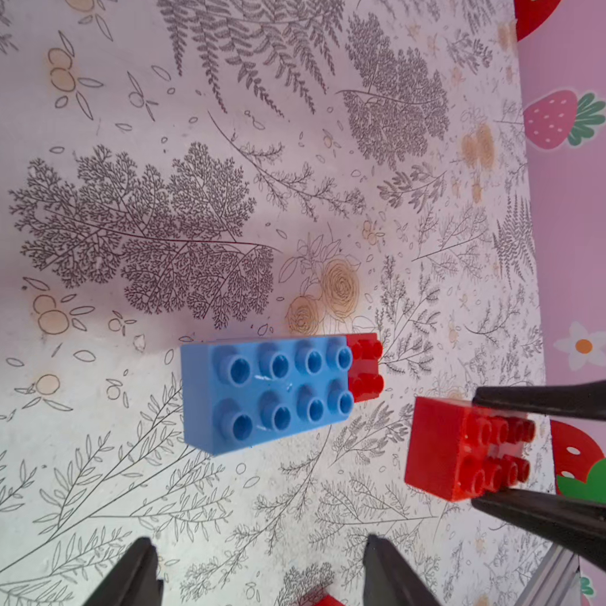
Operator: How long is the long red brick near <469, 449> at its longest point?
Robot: 50 mm
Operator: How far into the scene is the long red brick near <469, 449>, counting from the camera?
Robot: 143 mm
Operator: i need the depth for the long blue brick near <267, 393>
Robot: 129 mm
